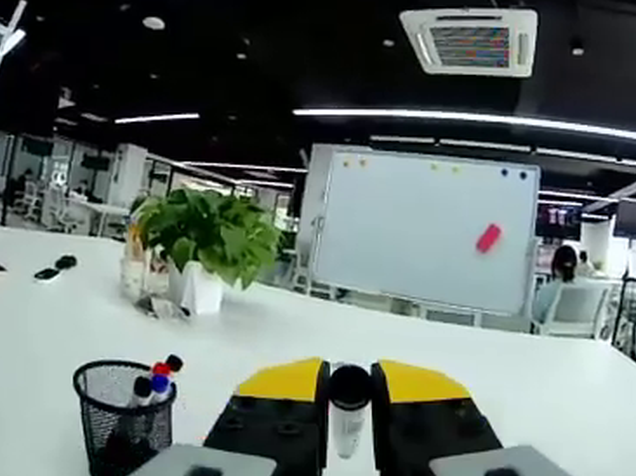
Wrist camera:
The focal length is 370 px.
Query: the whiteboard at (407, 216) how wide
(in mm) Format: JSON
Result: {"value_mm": 579}
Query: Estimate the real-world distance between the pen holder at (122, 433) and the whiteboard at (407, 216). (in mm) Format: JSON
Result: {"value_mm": 1359}
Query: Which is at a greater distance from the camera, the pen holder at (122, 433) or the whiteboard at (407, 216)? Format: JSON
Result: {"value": "whiteboard"}
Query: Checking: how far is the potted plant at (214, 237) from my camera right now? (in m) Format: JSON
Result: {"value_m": 0.767}
